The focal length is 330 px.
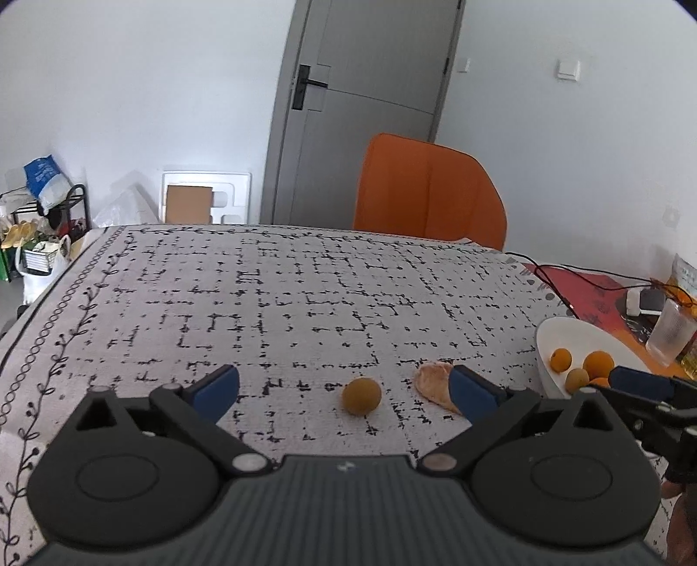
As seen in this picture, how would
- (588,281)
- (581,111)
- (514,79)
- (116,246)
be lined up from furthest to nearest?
(514,79) → (581,111) → (588,281) → (116,246)

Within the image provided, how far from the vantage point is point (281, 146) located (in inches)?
57.87

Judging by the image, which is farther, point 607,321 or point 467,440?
point 607,321

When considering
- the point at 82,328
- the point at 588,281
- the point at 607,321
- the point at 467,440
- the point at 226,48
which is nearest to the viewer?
the point at 467,440

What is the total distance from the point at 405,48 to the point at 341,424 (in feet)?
5.821

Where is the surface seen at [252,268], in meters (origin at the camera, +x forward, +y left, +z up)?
(0.349, 0.103, 0.025)

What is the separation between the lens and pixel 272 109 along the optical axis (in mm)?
1363

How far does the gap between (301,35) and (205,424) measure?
1674 millimetres

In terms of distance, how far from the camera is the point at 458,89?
4.566 feet

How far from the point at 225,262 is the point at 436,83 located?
1690 millimetres

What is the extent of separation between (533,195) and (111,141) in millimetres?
1929

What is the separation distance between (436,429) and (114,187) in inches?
71.02

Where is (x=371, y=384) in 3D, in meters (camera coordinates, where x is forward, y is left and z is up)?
(0.215, -0.018, -0.064)

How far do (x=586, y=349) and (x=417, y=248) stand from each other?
0.293 meters

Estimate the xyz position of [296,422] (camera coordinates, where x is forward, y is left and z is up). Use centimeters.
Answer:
(19.8, 3.2, -8.5)

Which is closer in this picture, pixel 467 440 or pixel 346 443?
pixel 467 440

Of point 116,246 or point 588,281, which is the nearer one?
point 116,246

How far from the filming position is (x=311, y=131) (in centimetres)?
147.0

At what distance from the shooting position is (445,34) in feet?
4.268

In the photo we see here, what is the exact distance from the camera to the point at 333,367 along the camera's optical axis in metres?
0.244

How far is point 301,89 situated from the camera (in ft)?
4.379

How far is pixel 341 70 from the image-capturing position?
1.326 metres

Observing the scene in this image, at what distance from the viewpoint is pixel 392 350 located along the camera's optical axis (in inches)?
10.82
